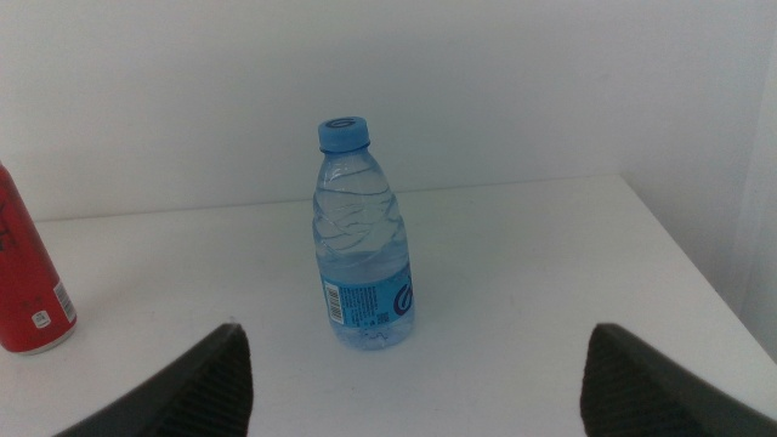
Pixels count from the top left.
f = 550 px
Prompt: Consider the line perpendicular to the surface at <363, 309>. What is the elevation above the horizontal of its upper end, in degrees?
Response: 3

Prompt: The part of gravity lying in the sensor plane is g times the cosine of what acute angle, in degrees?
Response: 25

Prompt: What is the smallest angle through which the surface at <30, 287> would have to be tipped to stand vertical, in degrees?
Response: 7

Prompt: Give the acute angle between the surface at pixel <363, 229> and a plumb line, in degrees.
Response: 12

